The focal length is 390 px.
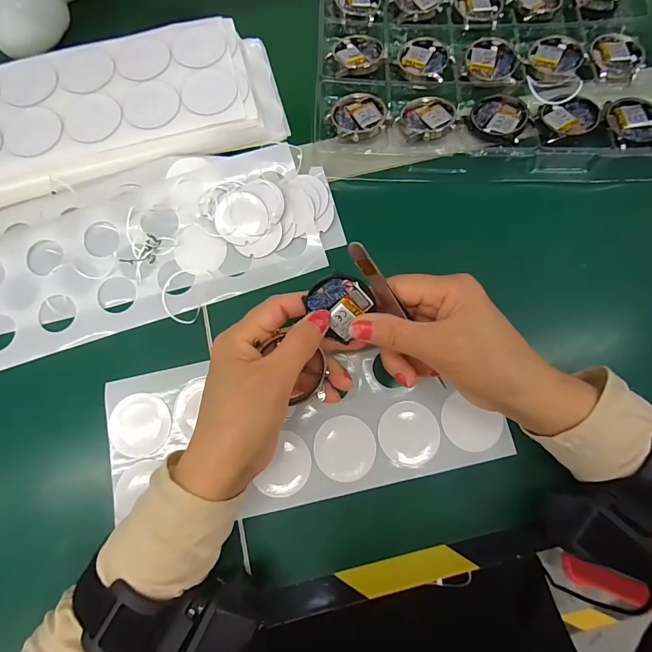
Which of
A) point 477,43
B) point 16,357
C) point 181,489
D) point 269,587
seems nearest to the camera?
point 181,489

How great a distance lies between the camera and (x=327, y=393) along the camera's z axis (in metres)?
0.254

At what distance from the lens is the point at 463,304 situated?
0.724ft

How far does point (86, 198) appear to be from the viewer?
315 millimetres

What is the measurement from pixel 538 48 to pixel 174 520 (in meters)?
0.462

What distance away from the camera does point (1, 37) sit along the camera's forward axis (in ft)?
1.097

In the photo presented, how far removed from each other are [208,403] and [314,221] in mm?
163

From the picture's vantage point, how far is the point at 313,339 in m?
0.232

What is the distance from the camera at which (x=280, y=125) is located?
34.2 centimetres

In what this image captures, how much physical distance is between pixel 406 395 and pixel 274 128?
25.2 cm

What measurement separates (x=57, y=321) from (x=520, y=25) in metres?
0.472

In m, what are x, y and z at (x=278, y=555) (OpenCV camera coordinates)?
(-0.032, 0.154, 0.275)

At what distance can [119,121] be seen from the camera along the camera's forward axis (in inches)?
11.84

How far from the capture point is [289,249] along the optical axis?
1.023 feet

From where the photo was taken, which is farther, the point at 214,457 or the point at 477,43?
the point at 477,43

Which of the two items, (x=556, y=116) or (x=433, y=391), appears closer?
(x=433, y=391)

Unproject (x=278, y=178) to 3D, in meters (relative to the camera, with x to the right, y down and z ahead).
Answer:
(-0.039, -0.122, 0.318)

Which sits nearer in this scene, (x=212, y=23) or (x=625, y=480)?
(x=625, y=480)

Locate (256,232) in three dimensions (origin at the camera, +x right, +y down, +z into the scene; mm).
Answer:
(-55, -75, 309)

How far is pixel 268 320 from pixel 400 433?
0.411 feet

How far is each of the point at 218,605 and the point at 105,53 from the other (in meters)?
0.405

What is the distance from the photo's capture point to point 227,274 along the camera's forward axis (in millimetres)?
309

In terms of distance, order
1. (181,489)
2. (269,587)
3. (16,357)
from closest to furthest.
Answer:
(181,489)
(269,587)
(16,357)
